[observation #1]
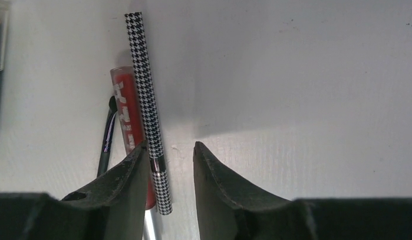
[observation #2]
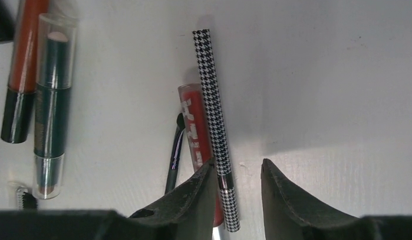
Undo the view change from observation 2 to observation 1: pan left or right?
left
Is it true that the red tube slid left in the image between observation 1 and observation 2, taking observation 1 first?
no
